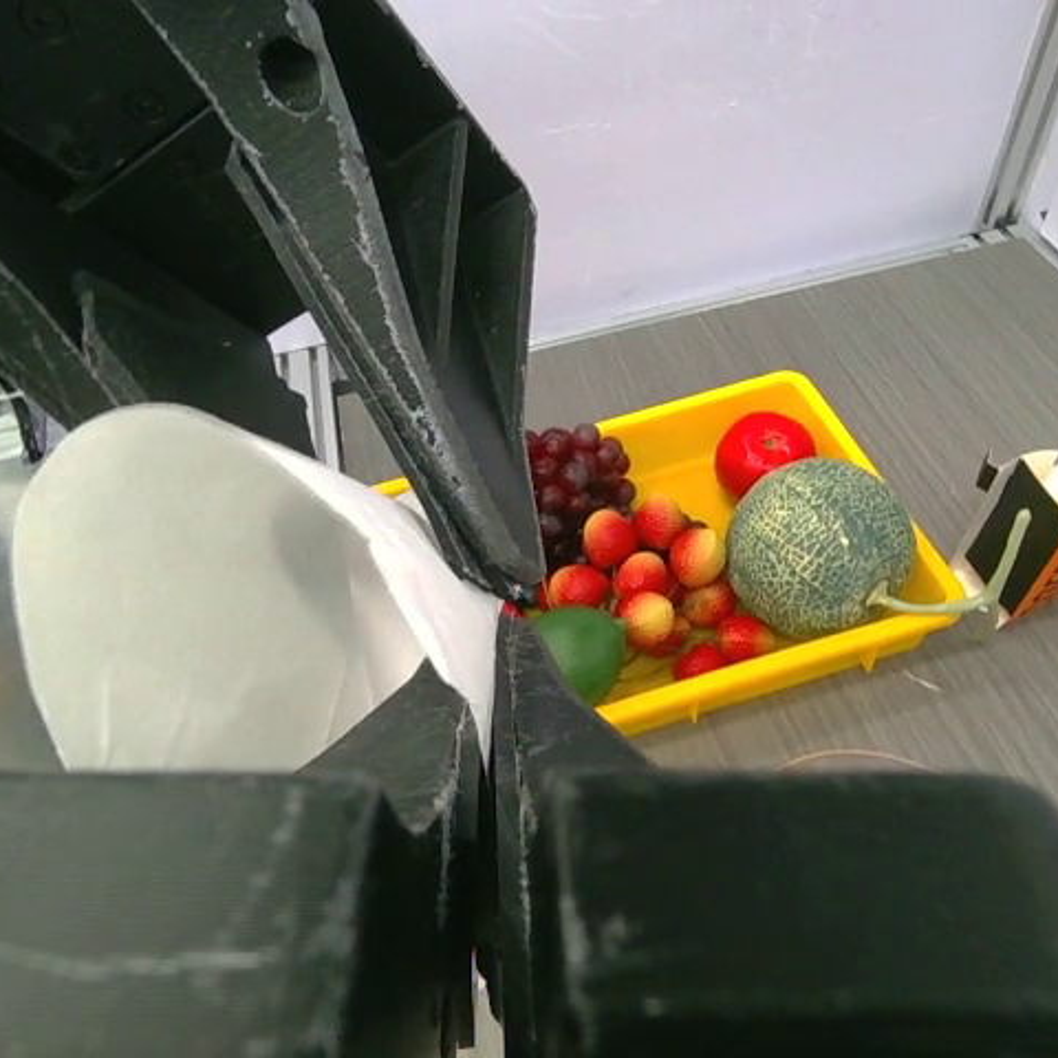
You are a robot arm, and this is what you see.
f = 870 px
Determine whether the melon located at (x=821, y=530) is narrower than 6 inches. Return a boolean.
true
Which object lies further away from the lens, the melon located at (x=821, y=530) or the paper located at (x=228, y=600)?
melon
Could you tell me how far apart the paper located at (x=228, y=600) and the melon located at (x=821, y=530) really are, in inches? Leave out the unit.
17.4
